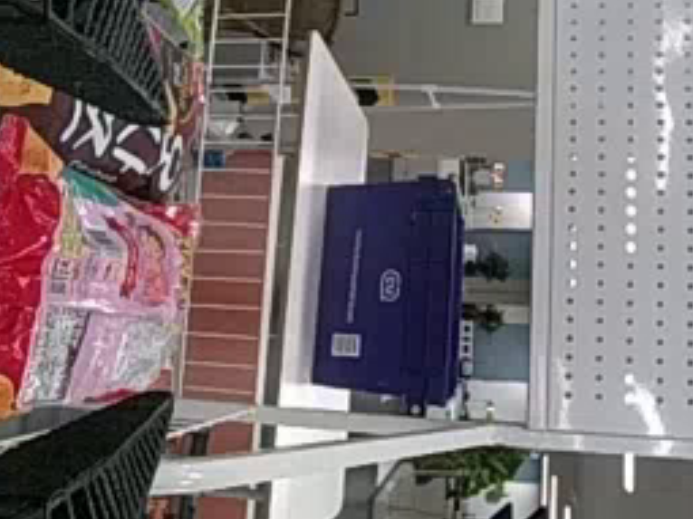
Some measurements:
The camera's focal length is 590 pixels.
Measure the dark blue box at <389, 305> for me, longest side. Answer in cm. 50 cm.
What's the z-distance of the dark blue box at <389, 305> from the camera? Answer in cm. 139 cm.
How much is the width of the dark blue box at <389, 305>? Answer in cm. 33 cm.
